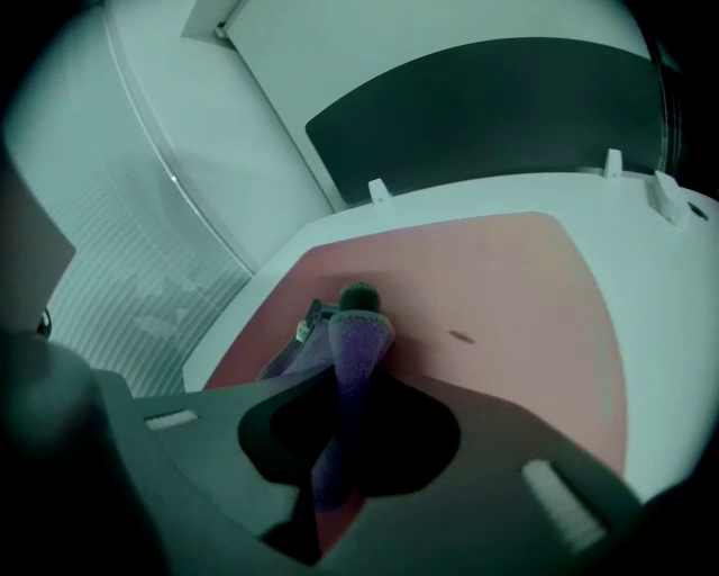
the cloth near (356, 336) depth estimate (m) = 0.092
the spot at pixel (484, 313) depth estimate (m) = 0.117
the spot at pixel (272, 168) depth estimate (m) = 0.526
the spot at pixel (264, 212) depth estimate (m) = 0.521
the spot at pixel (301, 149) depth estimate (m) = 0.540
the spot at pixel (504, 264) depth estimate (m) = 0.133
